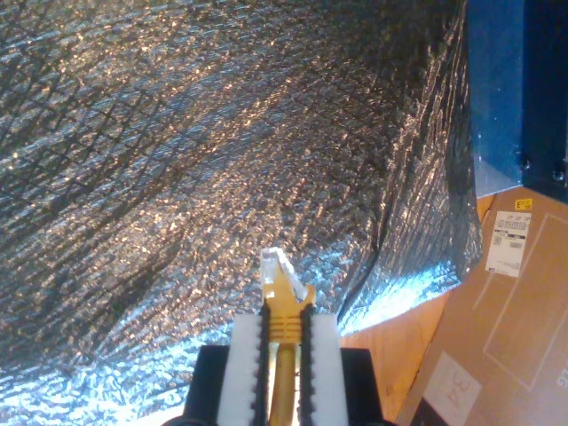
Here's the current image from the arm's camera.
How far from the camera would you say the crinkly black sheet at <196, 169> is, in cm? Number only.
29
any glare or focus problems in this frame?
Yes, there are bright reflections off the shiny sheet, and the image is a little soft.
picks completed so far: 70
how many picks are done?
70 picks
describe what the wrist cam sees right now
A shiny, crinkled metallic sheet fills most of the view, with the gripper at the bottom holding something yellow. On the right there's a blue object at the top and a cardboard box with labels below it. A bit of orange-brown wood-like surface shows between the sheet and the box.
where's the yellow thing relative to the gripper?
It's held between the gripper's jaws, with its tip sticking out past them.
